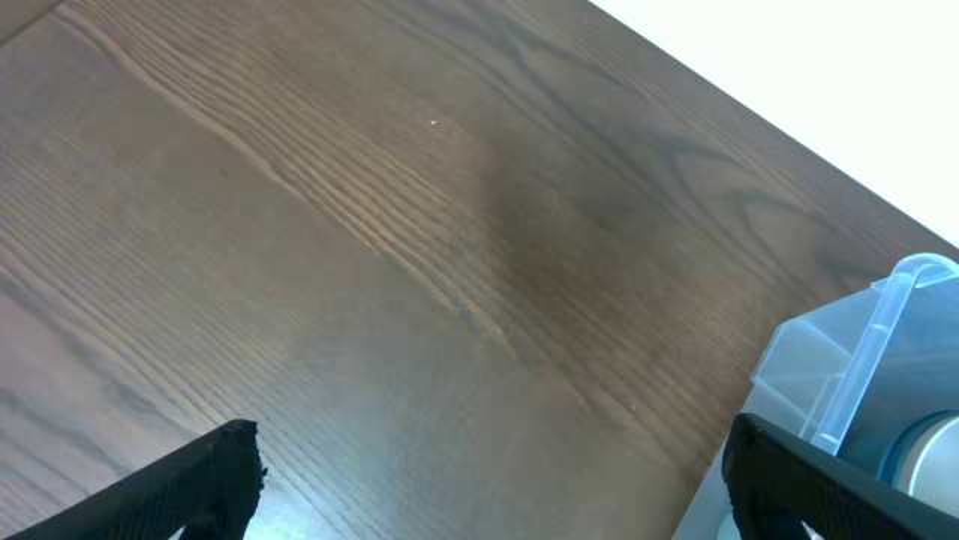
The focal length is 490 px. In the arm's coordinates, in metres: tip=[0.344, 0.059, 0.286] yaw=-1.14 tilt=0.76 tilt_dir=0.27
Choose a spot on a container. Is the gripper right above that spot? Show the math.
Container: at (857, 372)
Where the gripper would land: (422, 423)
Gap right in the picture ≈ 0.252 m
Gap up in the picture ≈ 0.031 m
Picture right, in the arm's axes = (cos(yaw), sin(yaw)) = (cos(-1.14), sin(-1.14)) = (0.418, -0.909)
Picture up, in the arm's axes = (-sin(yaw), cos(yaw)) = (0.909, 0.418)
Move = gap right * picture right + gap up * picture up = 0.252 * (0.418, -0.909) + 0.031 * (0.909, 0.418) = (0.134, -0.216) m
New position = tip + move = (0.344, 0.059) + (0.134, -0.216) = (0.478, -0.157) m
Distance to move = sqrt(0.134^2 + (-0.216)^2) = 0.254 m
Lined up (within 0.02 m)? 0.254 >= 0.02, so no
